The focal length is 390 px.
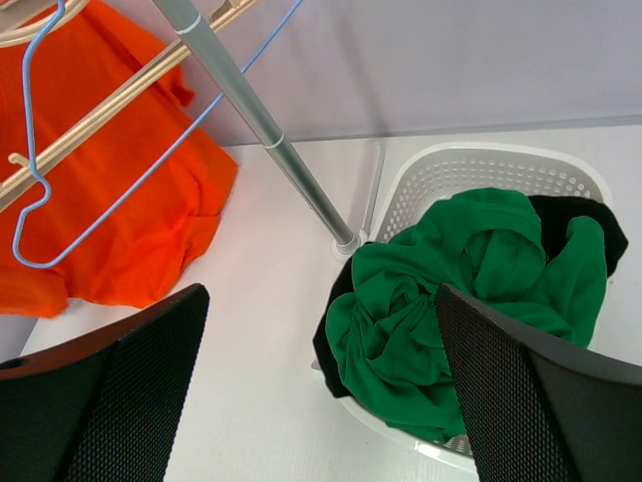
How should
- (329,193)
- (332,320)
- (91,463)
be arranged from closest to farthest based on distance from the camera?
(91,463)
(332,320)
(329,193)

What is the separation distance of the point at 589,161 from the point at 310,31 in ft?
1.363

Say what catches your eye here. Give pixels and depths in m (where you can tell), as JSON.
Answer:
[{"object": "blue wire hanger", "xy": [40, 201]}, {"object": "green garment", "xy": [406, 346], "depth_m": 0.344}]

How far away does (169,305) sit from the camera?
121 mm

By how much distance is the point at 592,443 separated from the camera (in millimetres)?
64

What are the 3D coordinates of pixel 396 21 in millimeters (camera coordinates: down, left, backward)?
(-279, -89, -489)

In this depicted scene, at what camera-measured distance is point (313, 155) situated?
27.39 inches

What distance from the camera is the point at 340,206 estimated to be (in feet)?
2.045

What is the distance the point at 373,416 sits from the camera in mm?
379

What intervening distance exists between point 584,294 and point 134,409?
1.167ft

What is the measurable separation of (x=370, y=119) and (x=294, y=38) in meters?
0.182

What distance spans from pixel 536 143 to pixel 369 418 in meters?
0.449

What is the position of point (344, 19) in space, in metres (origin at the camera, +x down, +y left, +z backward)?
(-0.287, -0.024, -0.499)

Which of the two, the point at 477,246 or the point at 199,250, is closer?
the point at 477,246

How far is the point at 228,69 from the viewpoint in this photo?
0.301 metres

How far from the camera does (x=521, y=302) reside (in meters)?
0.333

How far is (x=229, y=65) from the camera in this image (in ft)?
0.985

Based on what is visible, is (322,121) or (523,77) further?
(322,121)
